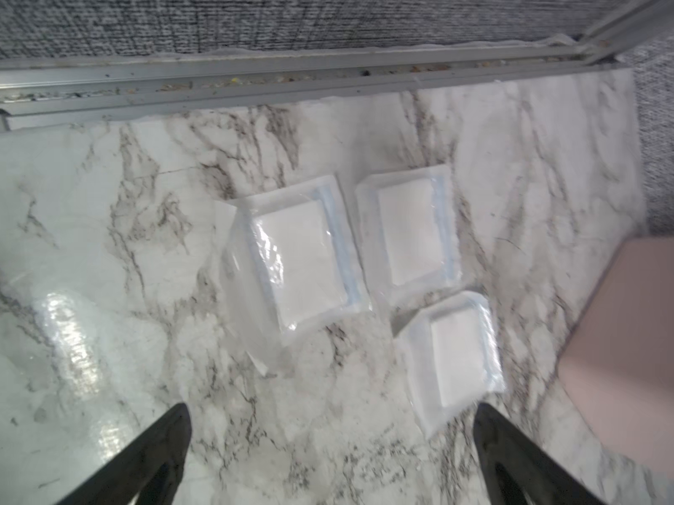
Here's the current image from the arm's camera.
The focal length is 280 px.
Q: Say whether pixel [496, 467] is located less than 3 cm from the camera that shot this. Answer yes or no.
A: no
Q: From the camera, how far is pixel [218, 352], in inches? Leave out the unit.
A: 7.0
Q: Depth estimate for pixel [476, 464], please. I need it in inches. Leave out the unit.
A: 10.7
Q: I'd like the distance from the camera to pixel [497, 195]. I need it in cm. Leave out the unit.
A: 28.0
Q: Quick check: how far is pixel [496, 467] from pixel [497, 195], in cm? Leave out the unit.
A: 25.2
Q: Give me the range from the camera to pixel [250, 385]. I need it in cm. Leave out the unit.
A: 18.6
